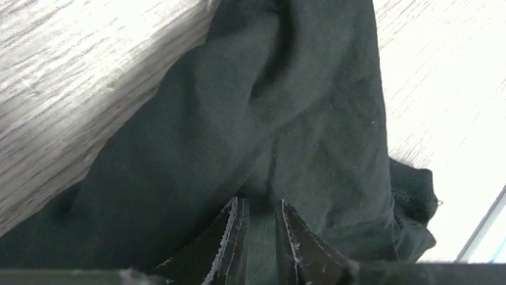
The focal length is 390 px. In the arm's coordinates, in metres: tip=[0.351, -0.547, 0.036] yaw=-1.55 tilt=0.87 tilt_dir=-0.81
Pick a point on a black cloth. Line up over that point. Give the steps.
Black cloth: at (266, 115)
Going straight down, the gripper lands at: (260, 203)
Error right in the image ≈ 0.000 m
Error up in the image ≈ 0.036 m
Image right, in the arm's axes = (cos(yaw), sin(yaw)) = (cos(-1.55), sin(-1.55)) = (0.021, -1.000)
Image up, in the arm's axes = (-sin(yaw), cos(yaw)) = (1.000, 0.021)
Move = error right * image right + error up * image up = 0.000 * (0.021, -1.000) + 0.036 * (1.000, 0.021) = (0.036, 0.001) m
Target = tip + move = (0.351, -0.547) + (0.036, 0.001) = (0.387, -0.546) m
Distance to move = sqrt(0.036^2 + 0.001^2) = 0.036 m
Lined up before the move (within 0.02 m)? 0.036 >= 0.02, so no
